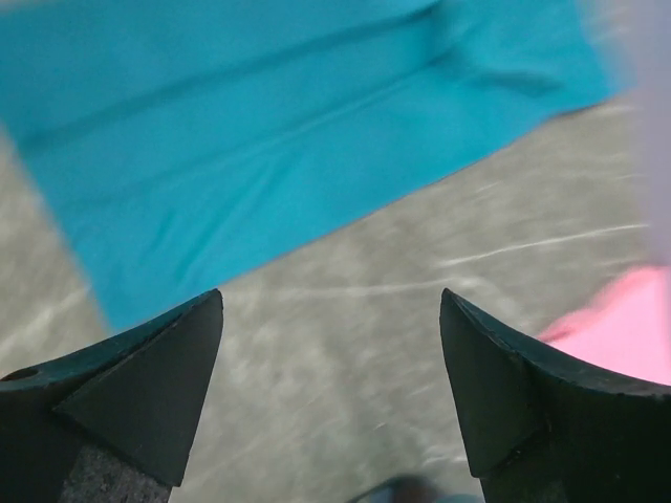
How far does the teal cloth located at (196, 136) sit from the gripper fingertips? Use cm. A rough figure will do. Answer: Estimated at 25 cm.
